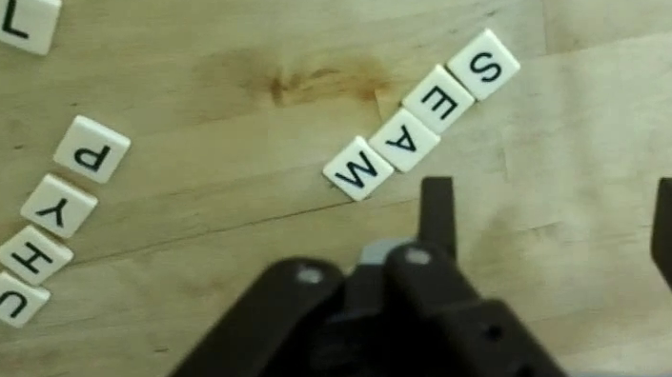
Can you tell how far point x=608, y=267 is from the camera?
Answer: 276mm
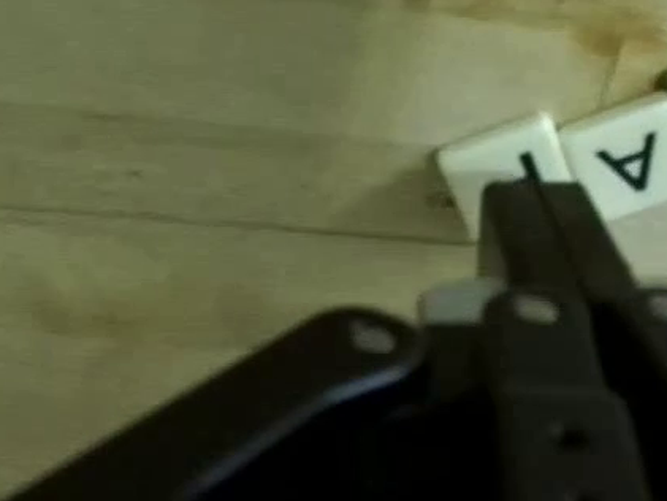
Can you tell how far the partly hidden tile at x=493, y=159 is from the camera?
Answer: 183mm
